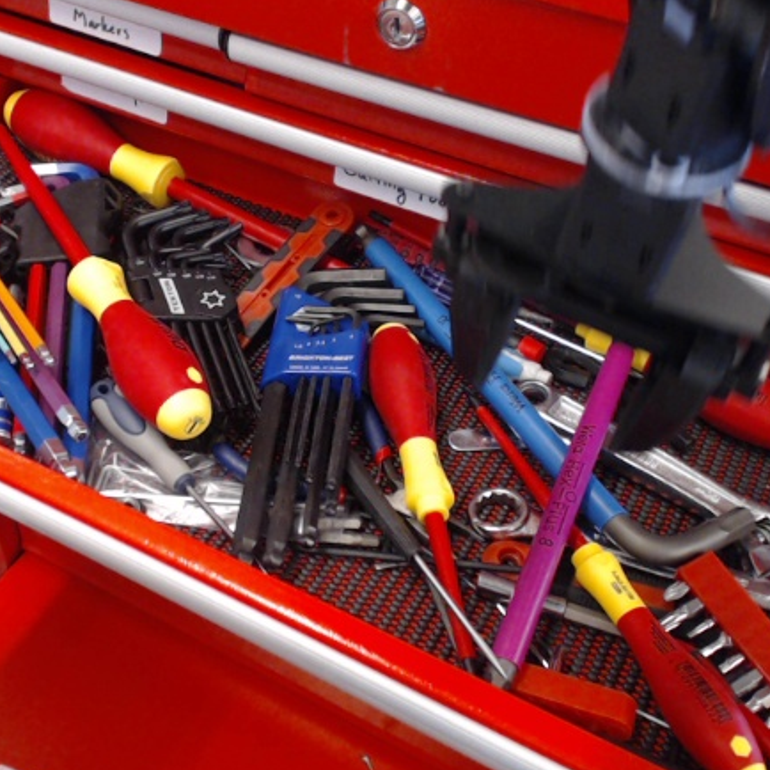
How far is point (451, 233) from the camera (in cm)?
31.9
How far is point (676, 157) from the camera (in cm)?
24.7
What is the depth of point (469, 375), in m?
0.346
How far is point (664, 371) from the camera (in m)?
0.304
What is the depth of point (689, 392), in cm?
30.1
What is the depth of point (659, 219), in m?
0.268
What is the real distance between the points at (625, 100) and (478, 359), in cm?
10.4
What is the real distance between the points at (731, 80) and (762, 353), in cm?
9.2
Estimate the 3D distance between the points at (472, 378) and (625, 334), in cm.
5.4
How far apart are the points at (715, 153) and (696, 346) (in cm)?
6.7
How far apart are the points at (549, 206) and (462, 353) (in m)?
0.055
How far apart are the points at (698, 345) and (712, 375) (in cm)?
0.9
